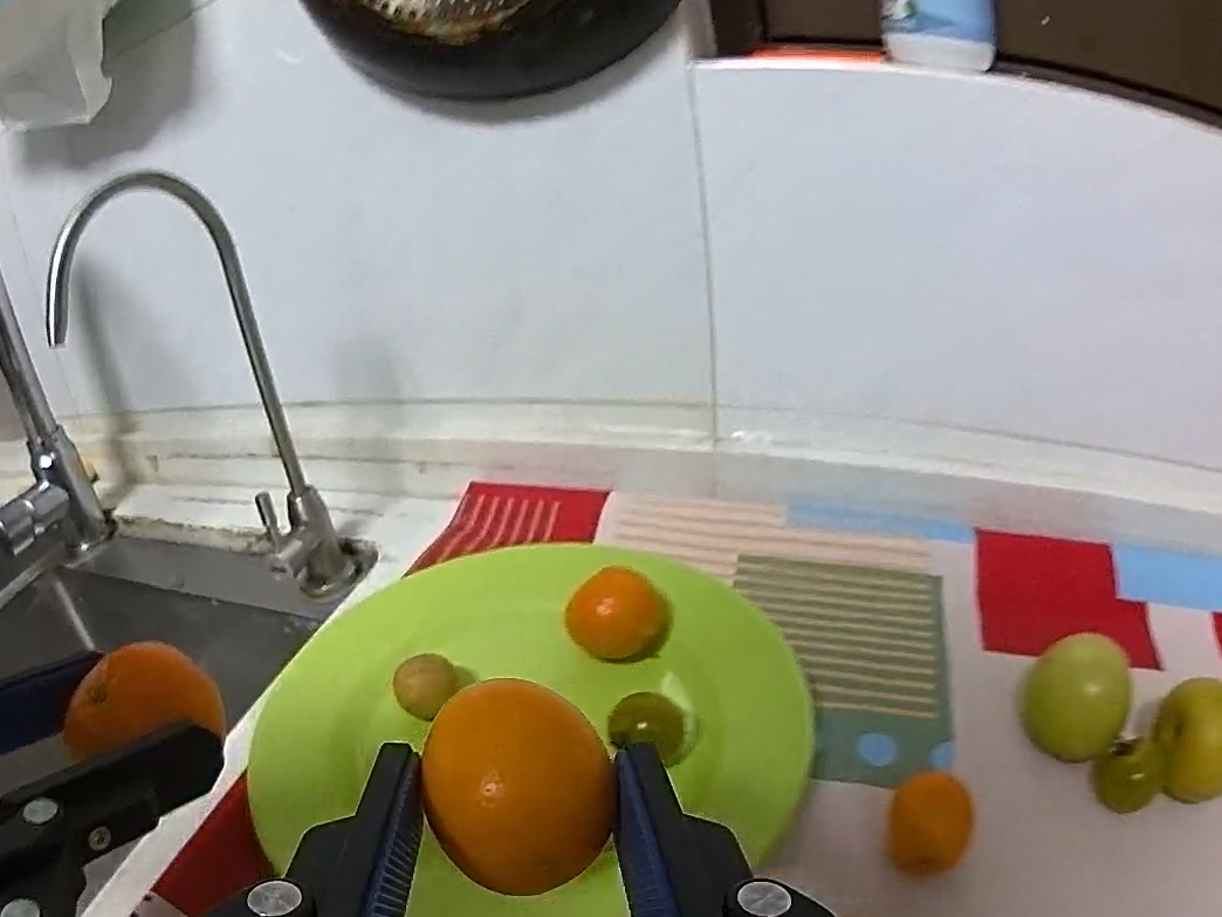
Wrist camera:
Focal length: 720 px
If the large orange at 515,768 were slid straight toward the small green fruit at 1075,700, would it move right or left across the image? Right
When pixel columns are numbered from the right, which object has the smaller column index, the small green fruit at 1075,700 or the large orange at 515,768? The small green fruit
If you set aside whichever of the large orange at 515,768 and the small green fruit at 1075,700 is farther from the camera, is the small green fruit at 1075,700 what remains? No
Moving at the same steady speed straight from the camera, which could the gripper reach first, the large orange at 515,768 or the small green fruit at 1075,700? The large orange
